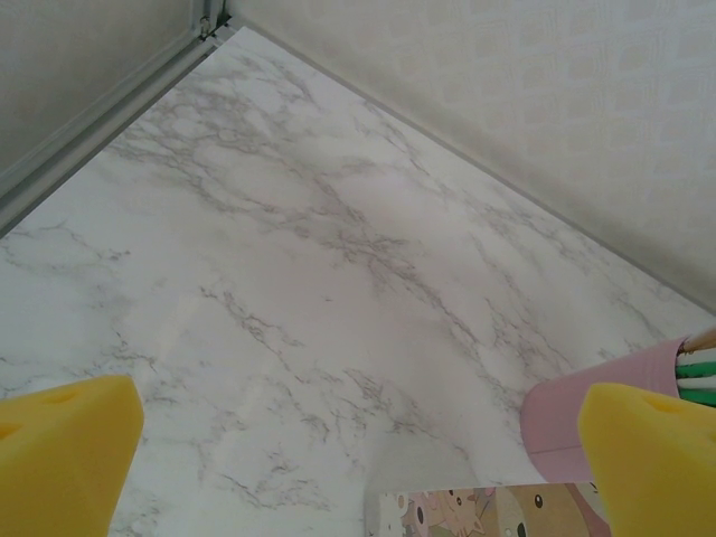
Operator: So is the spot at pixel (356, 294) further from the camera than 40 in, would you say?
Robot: no
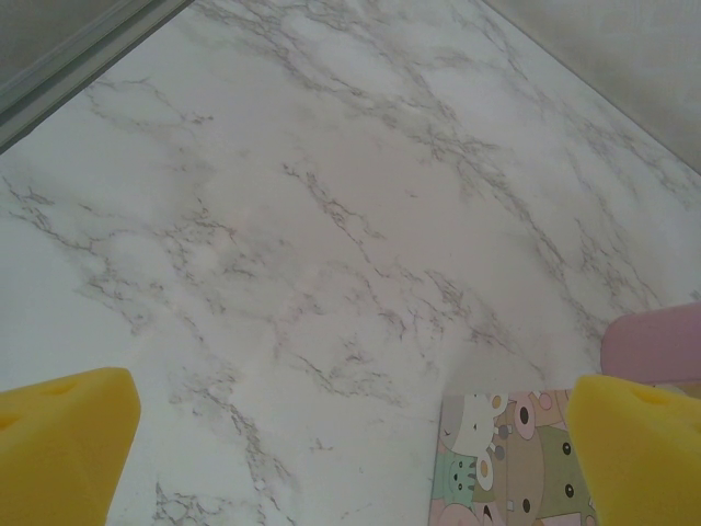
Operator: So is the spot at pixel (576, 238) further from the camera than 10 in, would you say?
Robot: yes
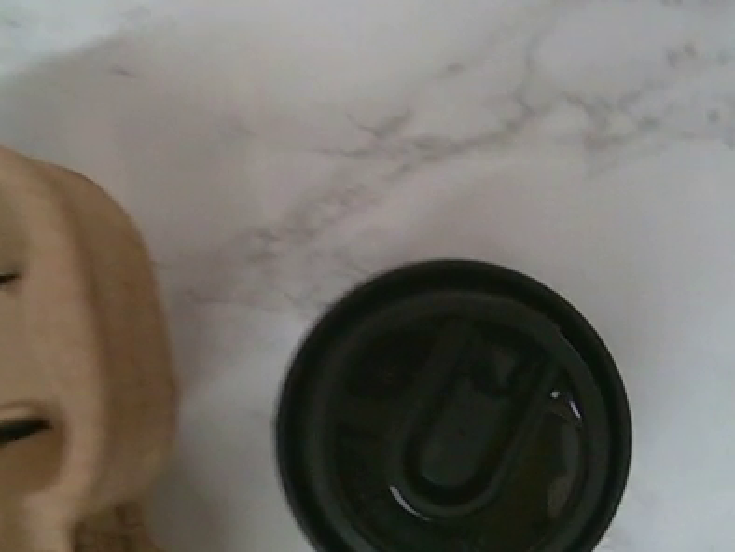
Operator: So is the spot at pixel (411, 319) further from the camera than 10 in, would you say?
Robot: no
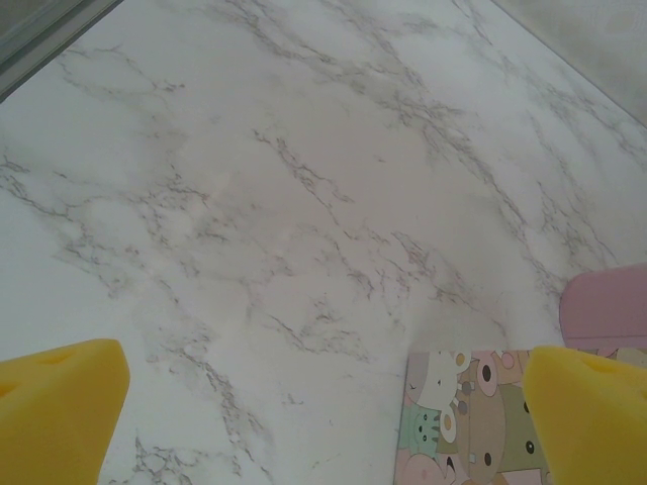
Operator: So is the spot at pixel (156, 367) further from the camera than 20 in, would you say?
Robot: no
